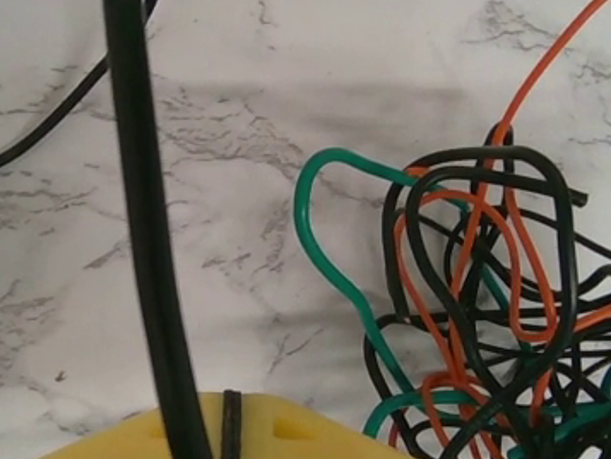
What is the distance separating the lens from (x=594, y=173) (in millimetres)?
215

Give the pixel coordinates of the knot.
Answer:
(572, 363)

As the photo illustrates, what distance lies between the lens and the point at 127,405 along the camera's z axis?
0.507 ft

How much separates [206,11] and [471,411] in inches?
4.80

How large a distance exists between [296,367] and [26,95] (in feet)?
0.31

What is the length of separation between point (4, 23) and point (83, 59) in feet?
0.06

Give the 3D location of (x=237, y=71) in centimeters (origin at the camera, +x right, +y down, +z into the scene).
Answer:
(-1.7, -4.0, 16.8)

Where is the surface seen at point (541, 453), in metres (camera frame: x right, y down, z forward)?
(0.053, 0.051, 0.159)

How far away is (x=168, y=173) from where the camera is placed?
6.30 inches

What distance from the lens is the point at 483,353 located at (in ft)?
0.63

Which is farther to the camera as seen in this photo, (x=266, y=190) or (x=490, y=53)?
(x=490, y=53)

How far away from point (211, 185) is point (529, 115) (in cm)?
10.0

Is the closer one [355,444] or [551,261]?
[355,444]

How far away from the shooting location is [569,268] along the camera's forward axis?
163 mm

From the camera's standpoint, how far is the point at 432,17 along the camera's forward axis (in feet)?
0.63

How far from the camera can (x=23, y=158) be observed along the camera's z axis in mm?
146

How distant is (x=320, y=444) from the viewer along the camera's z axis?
0.08 meters

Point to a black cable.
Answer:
(233, 435)

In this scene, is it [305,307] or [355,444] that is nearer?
[355,444]
